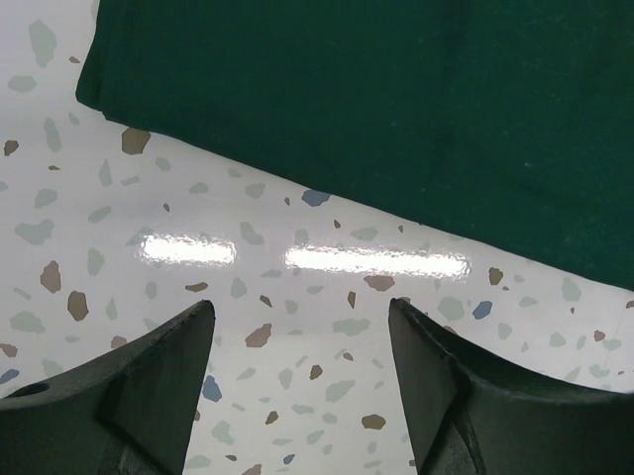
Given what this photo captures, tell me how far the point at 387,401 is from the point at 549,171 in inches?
7.64

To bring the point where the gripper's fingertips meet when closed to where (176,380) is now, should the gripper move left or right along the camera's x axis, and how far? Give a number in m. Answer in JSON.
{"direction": "left", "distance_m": 0.033}

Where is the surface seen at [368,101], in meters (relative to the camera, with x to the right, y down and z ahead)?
(0.026, -0.081, 0.223)

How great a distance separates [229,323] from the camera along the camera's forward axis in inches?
10.04

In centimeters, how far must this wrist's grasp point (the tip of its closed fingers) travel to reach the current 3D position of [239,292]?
11.2

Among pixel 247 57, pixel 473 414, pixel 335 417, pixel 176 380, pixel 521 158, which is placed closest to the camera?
pixel 473 414

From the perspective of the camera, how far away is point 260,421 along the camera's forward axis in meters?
0.279

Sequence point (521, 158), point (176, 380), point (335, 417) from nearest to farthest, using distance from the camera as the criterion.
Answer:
point (176, 380) < point (521, 158) < point (335, 417)

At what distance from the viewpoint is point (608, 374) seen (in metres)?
0.303

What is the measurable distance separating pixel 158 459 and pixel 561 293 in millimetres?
281

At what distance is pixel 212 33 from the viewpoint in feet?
0.675

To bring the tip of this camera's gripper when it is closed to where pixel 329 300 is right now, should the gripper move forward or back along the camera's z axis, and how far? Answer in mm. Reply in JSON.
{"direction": "forward", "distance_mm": 110}

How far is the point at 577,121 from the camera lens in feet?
0.769

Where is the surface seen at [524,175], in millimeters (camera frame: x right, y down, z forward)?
(127, -41, 241)

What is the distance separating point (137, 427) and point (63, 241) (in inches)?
7.49

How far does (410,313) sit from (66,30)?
0.223m

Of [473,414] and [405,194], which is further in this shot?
[405,194]

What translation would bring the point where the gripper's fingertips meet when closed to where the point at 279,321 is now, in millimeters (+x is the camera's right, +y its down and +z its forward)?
(-21, 29, 110)

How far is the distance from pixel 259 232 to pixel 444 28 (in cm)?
15.9

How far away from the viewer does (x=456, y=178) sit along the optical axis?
0.238m

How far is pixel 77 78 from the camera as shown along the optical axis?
0.206m

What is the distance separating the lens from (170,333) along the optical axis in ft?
0.346

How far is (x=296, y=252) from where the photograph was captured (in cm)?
24.7

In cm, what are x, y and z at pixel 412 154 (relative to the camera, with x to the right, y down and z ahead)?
(5.4, -5.2, 23.2)

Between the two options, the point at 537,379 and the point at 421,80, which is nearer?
the point at 537,379

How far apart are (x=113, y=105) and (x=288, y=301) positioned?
0.153 meters

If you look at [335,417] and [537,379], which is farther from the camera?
[335,417]
